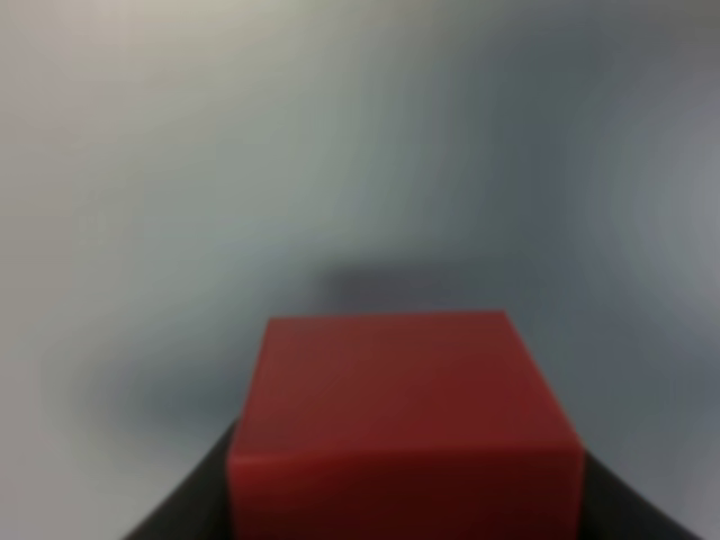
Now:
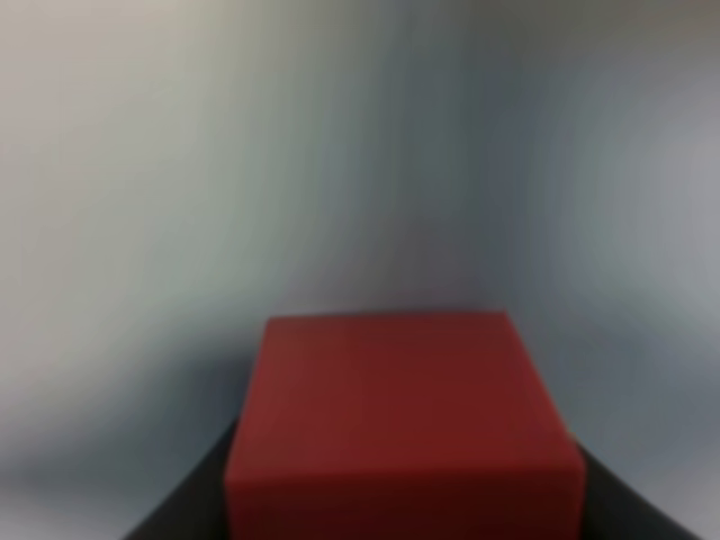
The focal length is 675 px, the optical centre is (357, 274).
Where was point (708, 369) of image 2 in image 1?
out of view
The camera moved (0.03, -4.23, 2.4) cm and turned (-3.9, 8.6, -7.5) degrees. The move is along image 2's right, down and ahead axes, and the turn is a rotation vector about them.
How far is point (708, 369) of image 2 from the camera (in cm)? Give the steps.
Same point in image 1: out of view, so can't triangulate
Estimated depth: about 13.5 cm
